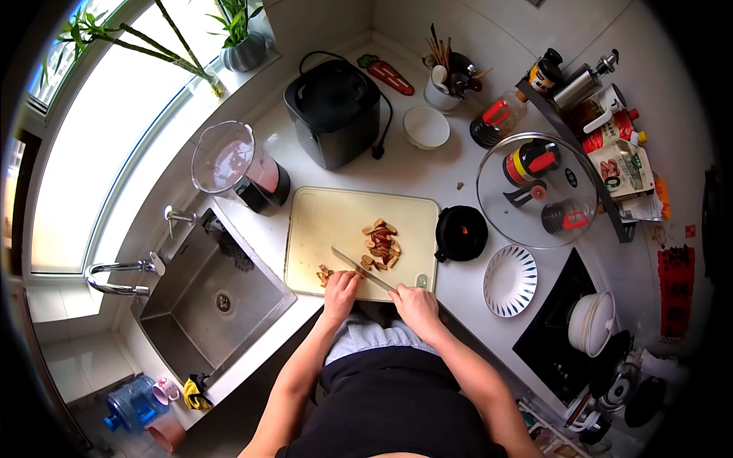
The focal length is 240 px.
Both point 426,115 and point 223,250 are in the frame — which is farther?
point 223,250

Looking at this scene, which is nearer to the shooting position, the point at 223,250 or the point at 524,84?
the point at 524,84

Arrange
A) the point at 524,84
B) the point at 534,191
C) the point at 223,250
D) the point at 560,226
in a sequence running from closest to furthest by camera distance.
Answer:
the point at 524,84, the point at 534,191, the point at 560,226, the point at 223,250

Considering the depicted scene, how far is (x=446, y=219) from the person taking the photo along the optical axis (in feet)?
1.844

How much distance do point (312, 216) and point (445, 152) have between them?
1.359 feet

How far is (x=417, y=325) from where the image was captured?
0.422 m

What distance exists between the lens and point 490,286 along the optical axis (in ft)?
1.898

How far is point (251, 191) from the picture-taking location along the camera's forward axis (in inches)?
14.75

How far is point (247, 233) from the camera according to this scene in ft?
1.937

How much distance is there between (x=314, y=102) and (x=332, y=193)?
9.64 inches

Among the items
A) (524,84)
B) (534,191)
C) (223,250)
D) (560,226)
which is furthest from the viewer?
(223,250)

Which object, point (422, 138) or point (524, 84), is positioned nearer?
point (524, 84)

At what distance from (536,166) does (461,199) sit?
245mm

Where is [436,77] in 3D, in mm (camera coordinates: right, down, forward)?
(200, -395, 514)

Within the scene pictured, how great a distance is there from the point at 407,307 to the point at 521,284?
39.9 centimetres

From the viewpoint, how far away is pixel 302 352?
0.432 m

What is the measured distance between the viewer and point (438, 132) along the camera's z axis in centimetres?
57.6

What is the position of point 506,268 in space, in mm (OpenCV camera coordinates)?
(423, 126, 586)

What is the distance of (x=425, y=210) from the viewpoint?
59.9 cm

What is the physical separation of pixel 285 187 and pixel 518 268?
2.308ft

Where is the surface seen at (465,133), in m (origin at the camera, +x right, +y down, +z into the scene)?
(0.320, -0.284, 0.633)

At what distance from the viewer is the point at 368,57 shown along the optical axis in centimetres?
65.7

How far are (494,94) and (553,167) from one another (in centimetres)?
27.2
